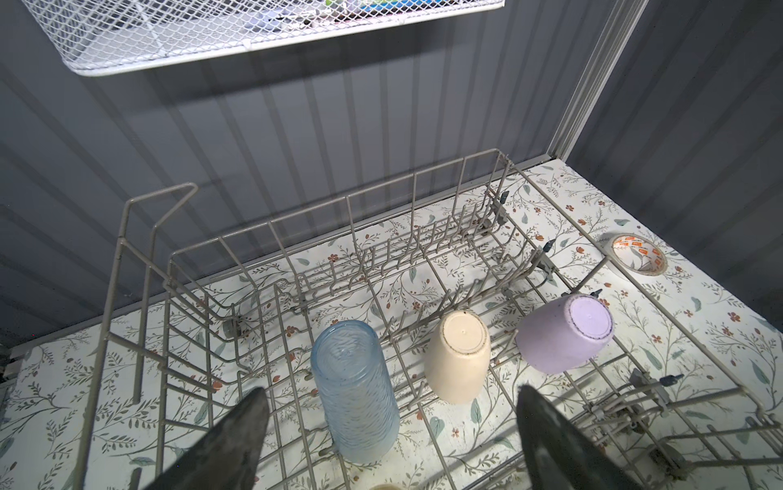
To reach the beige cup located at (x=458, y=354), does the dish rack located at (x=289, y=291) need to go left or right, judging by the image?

right

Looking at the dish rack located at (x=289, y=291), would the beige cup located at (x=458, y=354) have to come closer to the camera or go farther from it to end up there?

farther

